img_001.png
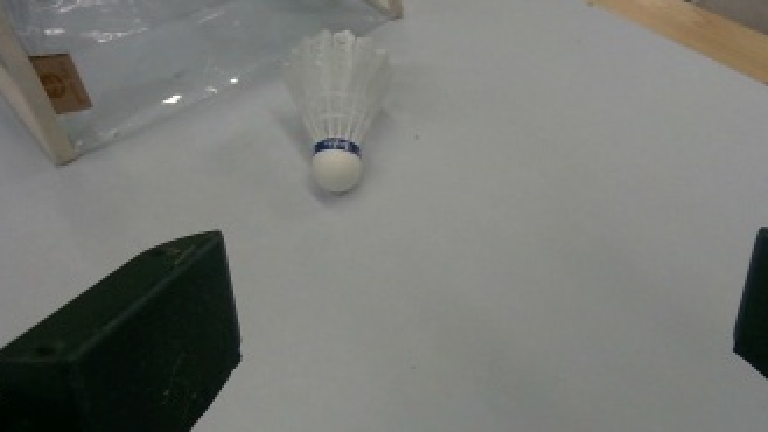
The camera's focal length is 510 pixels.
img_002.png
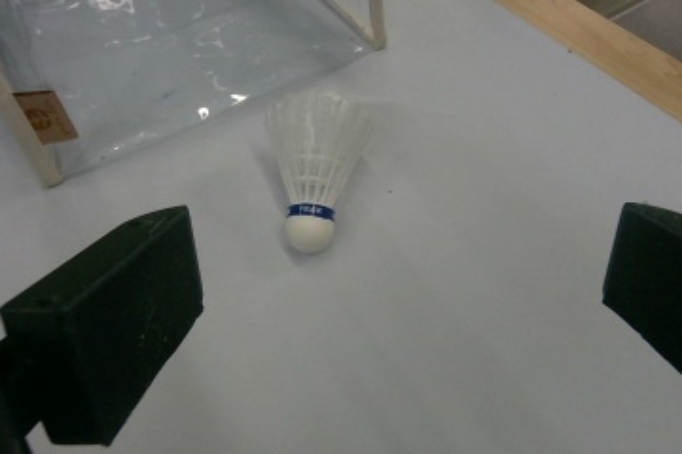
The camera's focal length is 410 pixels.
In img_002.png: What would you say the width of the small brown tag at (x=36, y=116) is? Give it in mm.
19
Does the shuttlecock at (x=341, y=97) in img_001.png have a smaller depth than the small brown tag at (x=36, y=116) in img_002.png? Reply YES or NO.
NO
